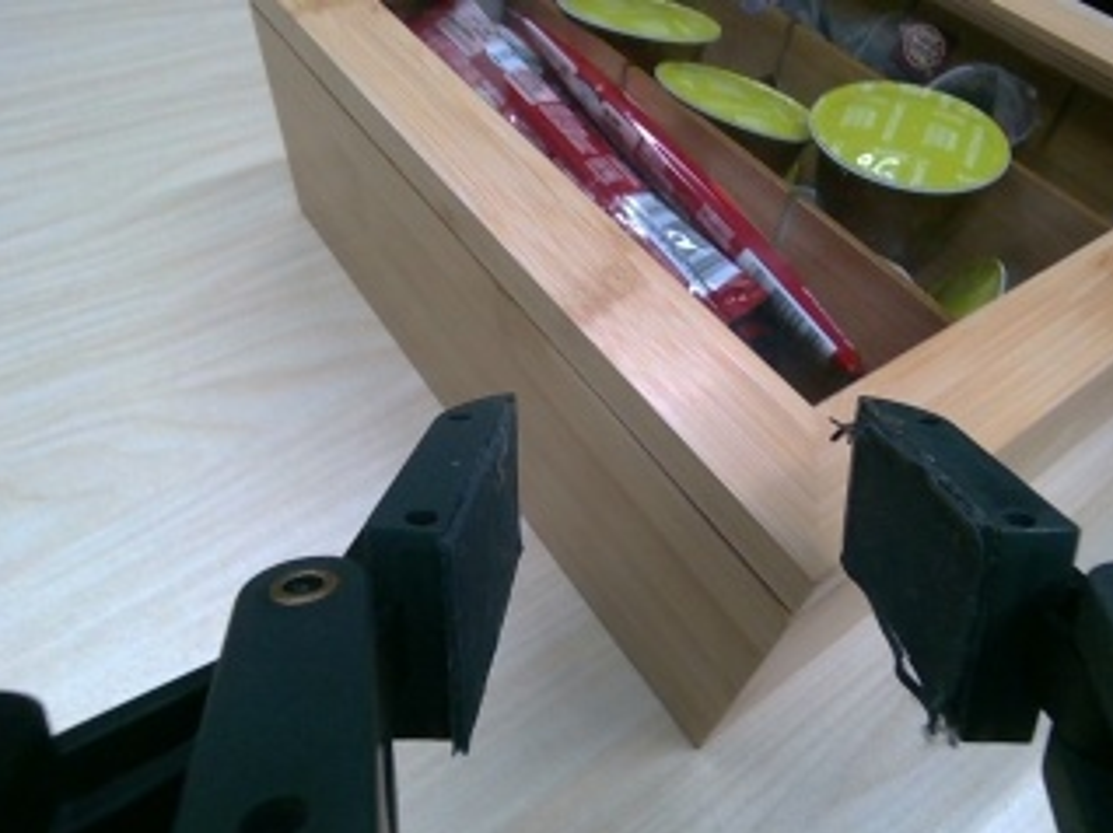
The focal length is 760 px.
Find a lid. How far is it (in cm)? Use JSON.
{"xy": [897, 131], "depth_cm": 20.2}
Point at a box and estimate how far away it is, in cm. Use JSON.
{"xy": [708, 537], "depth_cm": 12.9}
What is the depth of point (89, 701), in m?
0.168
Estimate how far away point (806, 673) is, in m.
0.191
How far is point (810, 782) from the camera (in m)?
0.175
